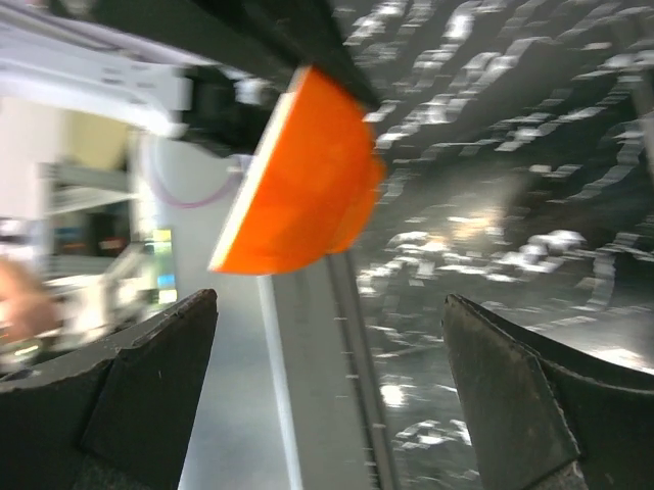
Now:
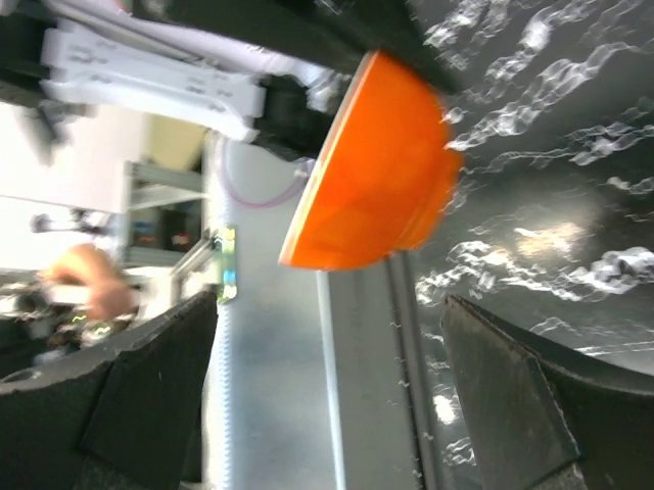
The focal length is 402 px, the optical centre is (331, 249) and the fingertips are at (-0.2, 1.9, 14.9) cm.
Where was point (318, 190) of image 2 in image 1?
[253, 197]
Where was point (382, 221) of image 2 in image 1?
[318, 222]
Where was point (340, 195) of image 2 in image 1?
[276, 201]
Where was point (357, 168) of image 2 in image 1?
[292, 176]
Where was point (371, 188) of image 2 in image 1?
[306, 192]
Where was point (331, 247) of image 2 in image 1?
[270, 251]
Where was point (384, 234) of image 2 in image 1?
[320, 234]
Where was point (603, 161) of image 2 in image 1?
[527, 147]
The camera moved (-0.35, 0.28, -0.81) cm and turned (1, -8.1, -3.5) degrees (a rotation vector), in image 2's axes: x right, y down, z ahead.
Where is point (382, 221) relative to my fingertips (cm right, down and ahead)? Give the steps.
In image 1: (318, 222)
Lens distortion: small
Without the rotation = (318, 222) rotated by (-1, 8.1, 3.5) degrees = (376, 230)
Disparity in y = 230 - 221 = 9 px, too small to triangulate
Depth ≈ 16.2 cm
Right of the camera = (x - centre x) × depth / focal length = (382 - 331) × 16.2 / 402 = 2.1 cm
Down from the camera = (y - centre y) × depth / focal length = (221 - 249) × 16.2 / 402 = -1.1 cm
From the fingertips = (right, down, depth) - fingertips = (2.1, -1.1, 16.2) - (-0.2, 1.9, 14.9) = (2.3, -3.0, 1.3) cm
Would the fingertips close on that exact spot? no
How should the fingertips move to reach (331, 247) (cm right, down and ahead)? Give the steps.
In image 1: (270, 251)
Lens distortion: small
Without the rotation = (270, 251) rotated by (-1, 8.1, 3.5) degrees = (327, 256)
Disparity in y = 256 - 247 = 9 px, too small to triangulate
Depth ≈ 16.6 cm
Right of the camera = (x - centre x) × depth / focal length = (331 - 331) × 16.6 / 402 = 0.0 cm
Down from the camera = (y - centre y) × depth / focal length = (247 - 249) × 16.6 / 402 = -0.1 cm
From the fingertips = (right, down, depth) - fingertips = (0.0, -0.1, 16.6) - (-0.2, 1.9, 14.9) = (0.2, -2.0, 1.7) cm
Would the fingertips close on that exact spot? no
